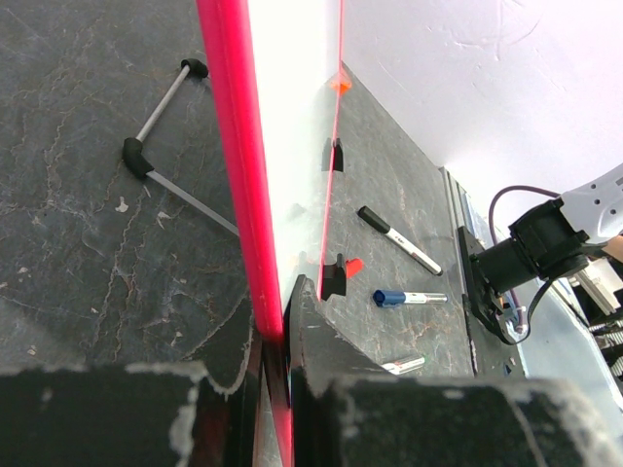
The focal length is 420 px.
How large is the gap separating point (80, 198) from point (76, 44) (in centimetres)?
12.4

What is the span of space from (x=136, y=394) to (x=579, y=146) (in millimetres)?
928

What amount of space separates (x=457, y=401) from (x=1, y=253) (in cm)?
19.0

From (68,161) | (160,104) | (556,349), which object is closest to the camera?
(68,161)

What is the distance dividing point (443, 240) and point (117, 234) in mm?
480

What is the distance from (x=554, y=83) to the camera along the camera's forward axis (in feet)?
2.419

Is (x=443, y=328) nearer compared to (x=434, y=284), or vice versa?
(x=443, y=328)

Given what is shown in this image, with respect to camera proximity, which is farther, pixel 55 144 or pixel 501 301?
pixel 501 301

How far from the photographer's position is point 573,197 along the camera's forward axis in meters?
0.506

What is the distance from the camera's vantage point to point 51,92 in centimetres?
22.4

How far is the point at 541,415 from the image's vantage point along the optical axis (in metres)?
0.032

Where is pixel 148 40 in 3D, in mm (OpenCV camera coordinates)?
(-128, -152, 322)

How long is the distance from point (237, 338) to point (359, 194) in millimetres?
393

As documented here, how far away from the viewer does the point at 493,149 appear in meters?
0.819

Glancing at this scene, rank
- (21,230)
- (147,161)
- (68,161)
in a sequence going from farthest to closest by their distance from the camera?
(147,161), (68,161), (21,230)

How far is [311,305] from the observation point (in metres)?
0.113

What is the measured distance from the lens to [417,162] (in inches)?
28.63

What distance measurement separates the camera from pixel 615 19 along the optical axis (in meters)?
0.675

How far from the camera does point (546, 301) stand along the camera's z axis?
881 mm

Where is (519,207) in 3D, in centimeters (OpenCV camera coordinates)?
(41.9, -5.2, 88.1)

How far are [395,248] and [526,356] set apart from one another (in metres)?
0.282

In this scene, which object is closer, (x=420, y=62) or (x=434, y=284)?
(x=434, y=284)

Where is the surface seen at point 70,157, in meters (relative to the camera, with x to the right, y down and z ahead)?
(-0.126, -0.040, 0.212)
